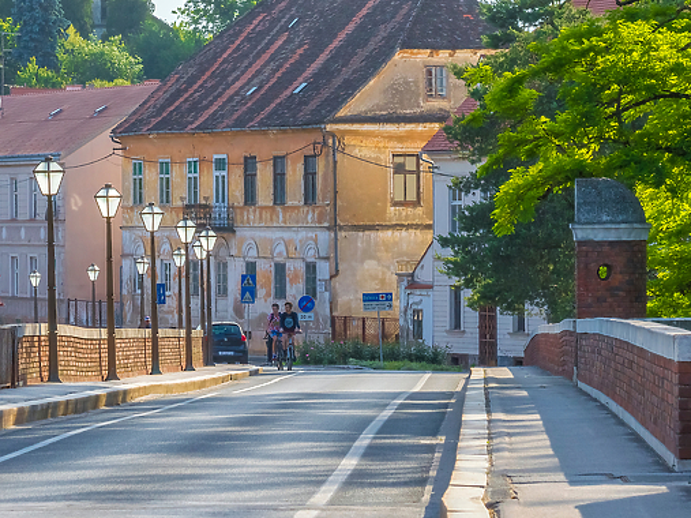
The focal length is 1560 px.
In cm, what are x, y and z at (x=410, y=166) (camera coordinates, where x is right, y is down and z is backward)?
(270, -380, -6451)

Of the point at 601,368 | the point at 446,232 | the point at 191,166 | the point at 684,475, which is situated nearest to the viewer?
the point at 684,475

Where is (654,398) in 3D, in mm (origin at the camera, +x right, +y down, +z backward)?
(2677, 1208, -13571)

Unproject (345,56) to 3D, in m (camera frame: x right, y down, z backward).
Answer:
(0.00, -8.56, -65.82)

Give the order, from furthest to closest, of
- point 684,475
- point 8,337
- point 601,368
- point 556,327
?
point 556,327 > point 8,337 > point 601,368 > point 684,475

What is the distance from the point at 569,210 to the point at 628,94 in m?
19.7

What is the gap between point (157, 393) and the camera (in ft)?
95.7

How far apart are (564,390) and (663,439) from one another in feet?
31.5

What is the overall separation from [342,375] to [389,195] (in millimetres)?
24902

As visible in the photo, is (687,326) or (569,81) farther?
(569,81)

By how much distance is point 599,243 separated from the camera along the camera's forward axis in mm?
23023

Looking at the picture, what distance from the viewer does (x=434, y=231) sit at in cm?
6150

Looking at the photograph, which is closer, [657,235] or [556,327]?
[657,235]

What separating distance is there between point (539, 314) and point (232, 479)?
135ft

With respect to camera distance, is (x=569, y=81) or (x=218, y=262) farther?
(x=218, y=262)

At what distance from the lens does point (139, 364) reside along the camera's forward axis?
37151 mm

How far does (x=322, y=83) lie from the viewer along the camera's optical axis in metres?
65.1

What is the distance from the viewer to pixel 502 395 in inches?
868

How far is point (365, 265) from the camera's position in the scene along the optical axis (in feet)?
208

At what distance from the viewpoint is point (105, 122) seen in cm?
7832

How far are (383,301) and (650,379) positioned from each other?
3898cm

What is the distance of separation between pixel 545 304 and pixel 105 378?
58.8 ft

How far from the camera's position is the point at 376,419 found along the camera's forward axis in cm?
2039
